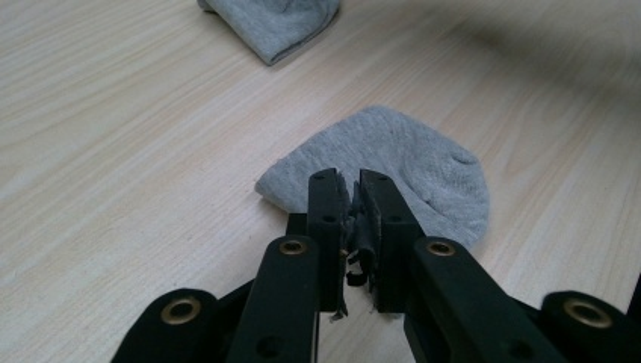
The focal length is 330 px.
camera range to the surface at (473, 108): 18.8 centimeters
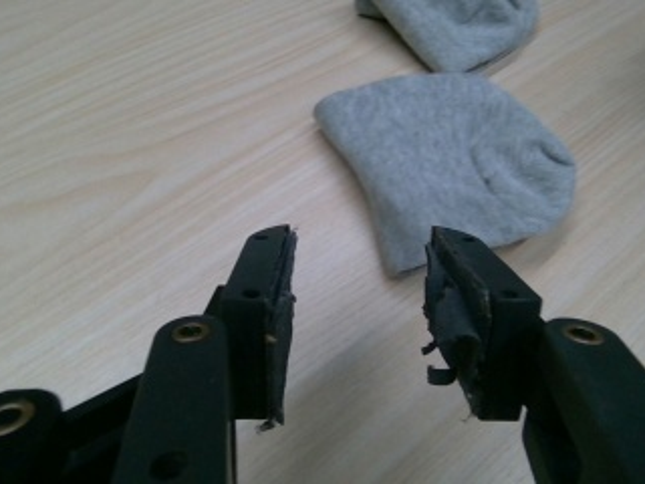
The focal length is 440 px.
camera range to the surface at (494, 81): 20.6 centimeters
